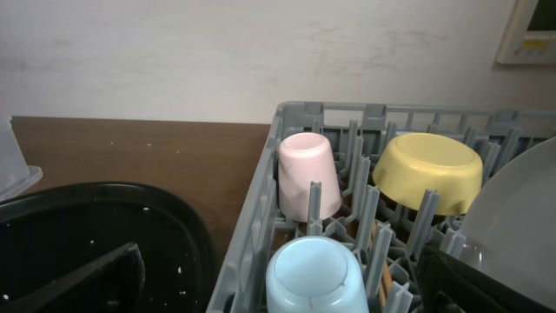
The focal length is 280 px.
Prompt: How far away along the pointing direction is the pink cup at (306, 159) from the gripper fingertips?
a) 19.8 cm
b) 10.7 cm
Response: a

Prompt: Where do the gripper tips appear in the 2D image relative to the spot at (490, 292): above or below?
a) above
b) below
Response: a

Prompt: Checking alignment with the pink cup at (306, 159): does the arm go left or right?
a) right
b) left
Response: a

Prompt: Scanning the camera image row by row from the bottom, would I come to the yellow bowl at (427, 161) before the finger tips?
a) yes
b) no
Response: b

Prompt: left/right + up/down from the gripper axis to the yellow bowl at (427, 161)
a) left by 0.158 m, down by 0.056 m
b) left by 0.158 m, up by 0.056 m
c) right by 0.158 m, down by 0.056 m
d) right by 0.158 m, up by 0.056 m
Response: c

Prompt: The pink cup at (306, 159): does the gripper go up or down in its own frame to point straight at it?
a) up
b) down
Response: b

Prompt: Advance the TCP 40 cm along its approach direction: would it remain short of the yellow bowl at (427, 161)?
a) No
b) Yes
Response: a

